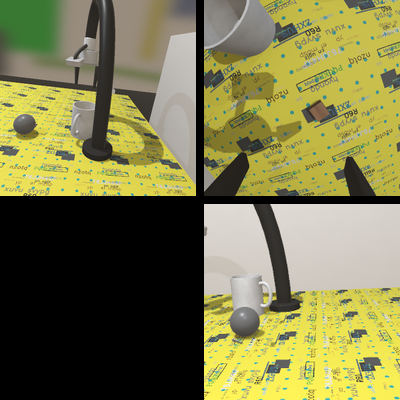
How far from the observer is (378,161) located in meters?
0.24

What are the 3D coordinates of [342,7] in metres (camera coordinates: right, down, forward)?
(0.067, -0.157, 0.192)

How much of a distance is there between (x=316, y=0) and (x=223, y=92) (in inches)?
9.19

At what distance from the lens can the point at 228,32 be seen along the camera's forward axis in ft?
0.64

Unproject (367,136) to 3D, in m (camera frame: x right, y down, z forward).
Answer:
(0.125, 0.069, 0.229)

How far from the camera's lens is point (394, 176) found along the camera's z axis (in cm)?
24.5

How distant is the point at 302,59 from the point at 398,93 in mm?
185

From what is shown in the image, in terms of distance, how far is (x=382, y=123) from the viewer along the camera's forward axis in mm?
223

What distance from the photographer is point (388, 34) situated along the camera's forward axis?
0.19 metres

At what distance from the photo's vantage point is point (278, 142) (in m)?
0.24

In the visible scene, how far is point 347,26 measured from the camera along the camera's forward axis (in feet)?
0.65

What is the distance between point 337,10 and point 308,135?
226mm

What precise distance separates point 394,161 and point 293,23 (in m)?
0.35

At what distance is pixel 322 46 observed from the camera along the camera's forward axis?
0.21 meters

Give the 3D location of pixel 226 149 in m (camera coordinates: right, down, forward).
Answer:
(-0.168, 0.109, 0.253)

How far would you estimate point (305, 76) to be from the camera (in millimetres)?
217

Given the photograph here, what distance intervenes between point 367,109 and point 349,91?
0.05m
